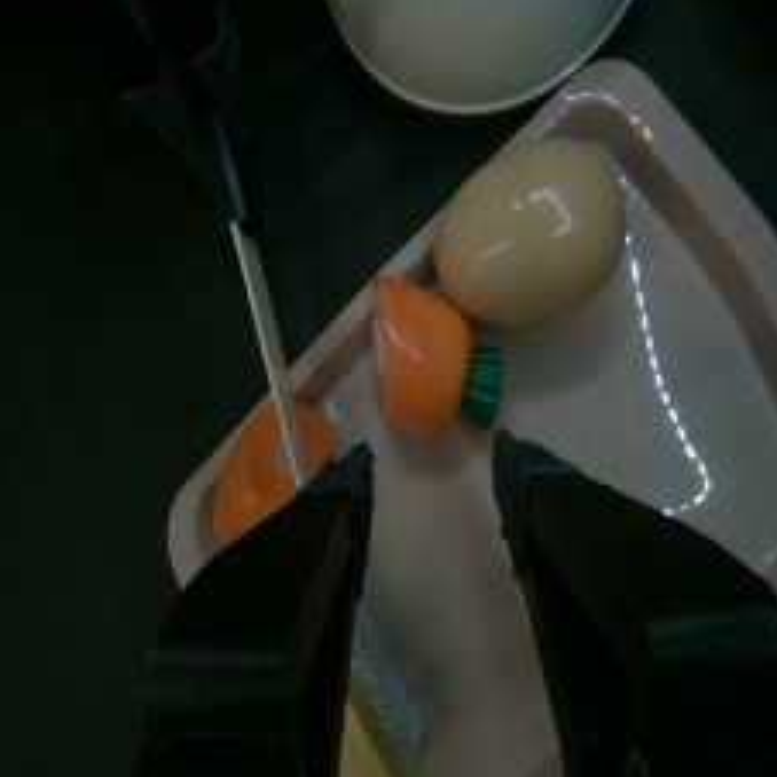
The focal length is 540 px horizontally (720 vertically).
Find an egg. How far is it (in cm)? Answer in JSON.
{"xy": [538, 228], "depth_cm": 15.1}
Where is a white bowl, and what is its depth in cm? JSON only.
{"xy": [445, 36], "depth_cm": 18.4}
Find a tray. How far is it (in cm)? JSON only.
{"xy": [706, 386], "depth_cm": 17.2}
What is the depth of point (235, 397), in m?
0.208
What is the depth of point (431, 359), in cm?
16.2
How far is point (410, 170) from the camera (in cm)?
20.0
